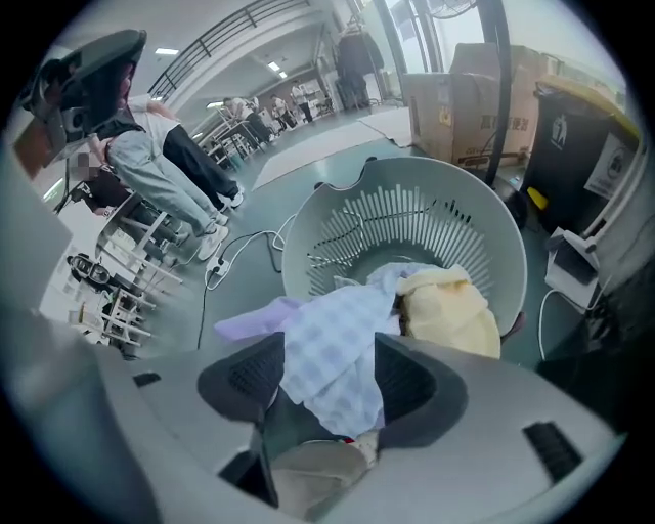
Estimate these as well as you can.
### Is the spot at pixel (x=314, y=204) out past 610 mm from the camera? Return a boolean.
false

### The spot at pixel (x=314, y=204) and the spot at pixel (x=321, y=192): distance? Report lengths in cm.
3 cm

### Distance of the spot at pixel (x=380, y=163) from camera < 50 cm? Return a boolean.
true

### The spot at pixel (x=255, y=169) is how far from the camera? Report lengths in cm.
191 cm

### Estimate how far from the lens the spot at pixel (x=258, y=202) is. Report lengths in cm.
115 cm

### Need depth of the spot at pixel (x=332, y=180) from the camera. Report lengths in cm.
91 cm

